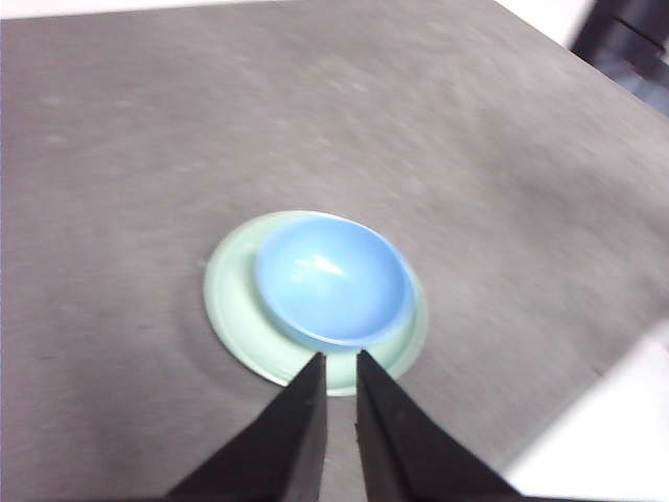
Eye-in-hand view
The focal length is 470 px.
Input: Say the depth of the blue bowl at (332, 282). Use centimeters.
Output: 46.7 cm.
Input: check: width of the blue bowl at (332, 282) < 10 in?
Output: Yes.
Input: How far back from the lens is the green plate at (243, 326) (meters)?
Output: 0.413 m.
